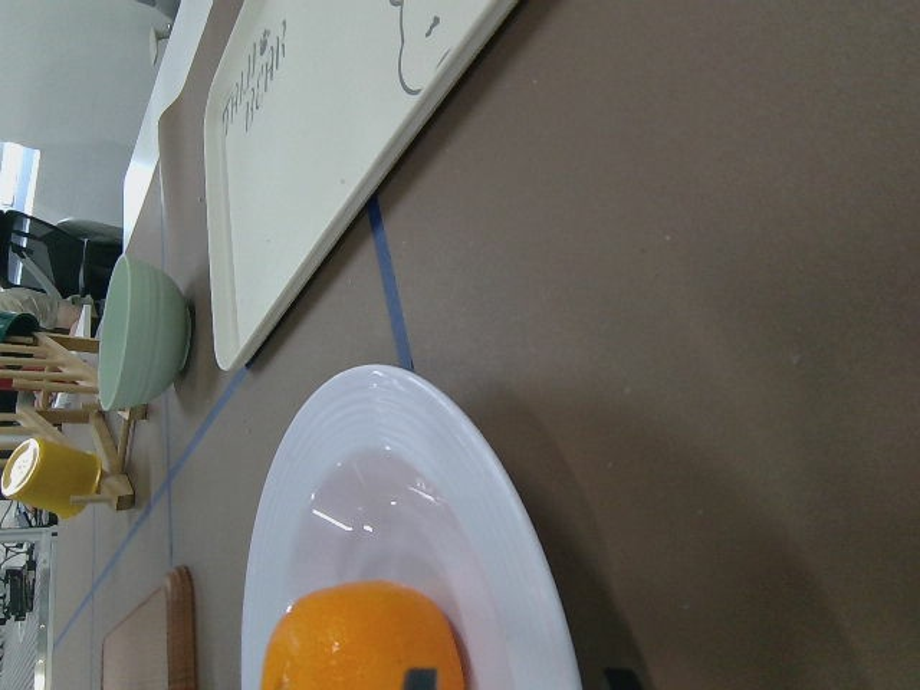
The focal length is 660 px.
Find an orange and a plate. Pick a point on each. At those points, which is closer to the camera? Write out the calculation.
Orange: at (352, 636), depth ≈ 20.1 cm
Plate: at (388, 488), depth ≈ 25.0 cm
Comparison: 20.1 < 25.0
Closer: orange
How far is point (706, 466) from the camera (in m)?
0.167
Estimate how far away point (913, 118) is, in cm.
13.6
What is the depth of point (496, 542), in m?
0.174
